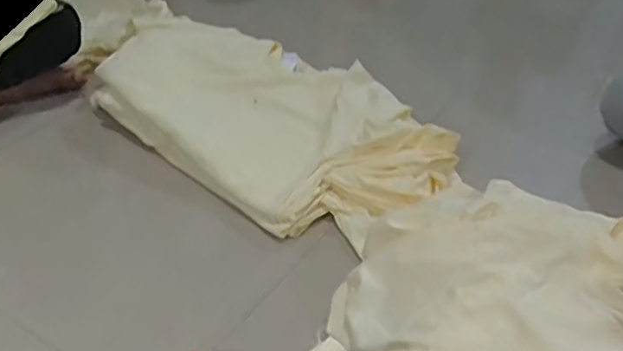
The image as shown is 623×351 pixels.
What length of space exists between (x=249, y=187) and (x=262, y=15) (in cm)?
88.3

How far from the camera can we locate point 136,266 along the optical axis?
91.1cm

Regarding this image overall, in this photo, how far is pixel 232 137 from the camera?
3.484 ft

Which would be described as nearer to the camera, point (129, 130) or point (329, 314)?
point (329, 314)

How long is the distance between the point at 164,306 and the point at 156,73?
17.61 inches

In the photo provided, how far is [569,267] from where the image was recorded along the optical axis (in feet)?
2.475

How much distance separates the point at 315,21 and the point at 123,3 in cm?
54.1

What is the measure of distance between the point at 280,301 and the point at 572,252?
1.232ft

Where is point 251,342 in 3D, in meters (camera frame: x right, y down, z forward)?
(-0.078, 0.217, 0.830)

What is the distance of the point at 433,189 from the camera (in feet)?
3.281

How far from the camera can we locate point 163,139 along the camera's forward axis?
1092 millimetres

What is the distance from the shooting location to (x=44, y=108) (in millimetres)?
1240

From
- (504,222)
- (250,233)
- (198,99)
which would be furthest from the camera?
(198,99)

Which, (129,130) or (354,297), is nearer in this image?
(354,297)

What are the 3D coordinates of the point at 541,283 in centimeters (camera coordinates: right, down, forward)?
(26.8, 12.6, 74.5)

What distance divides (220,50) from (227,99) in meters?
0.143

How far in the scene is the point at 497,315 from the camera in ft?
2.353

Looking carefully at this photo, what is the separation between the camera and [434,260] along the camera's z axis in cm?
76.4

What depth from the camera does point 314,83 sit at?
3.785 ft

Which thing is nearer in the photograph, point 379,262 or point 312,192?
point 379,262

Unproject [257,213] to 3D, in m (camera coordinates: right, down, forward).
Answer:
(-0.082, 0.058, 0.974)

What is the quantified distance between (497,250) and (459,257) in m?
0.048

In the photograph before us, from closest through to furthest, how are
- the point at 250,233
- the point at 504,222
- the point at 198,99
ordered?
the point at 504,222
the point at 250,233
the point at 198,99
